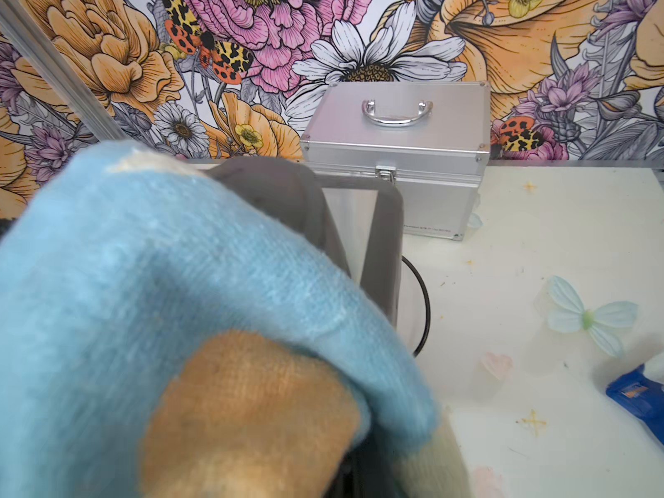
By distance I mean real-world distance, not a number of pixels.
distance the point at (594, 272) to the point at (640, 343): 10 cm
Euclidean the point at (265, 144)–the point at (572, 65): 58 cm
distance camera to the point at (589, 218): 44 cm
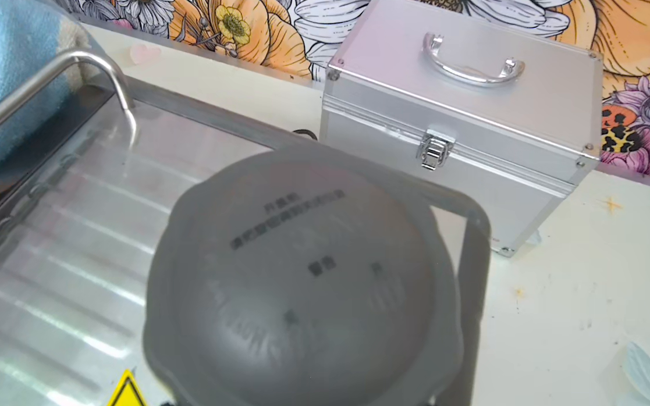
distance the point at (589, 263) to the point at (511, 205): 15 cm
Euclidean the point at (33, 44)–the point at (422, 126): 33 cm
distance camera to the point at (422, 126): 40 cm
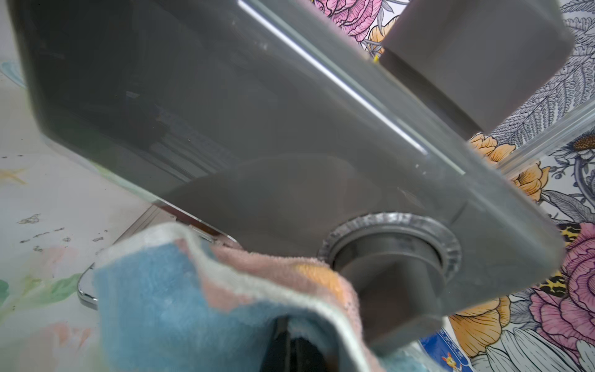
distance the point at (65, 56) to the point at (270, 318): 11 cm
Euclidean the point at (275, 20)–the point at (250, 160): 4 cm
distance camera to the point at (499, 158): 62 cm
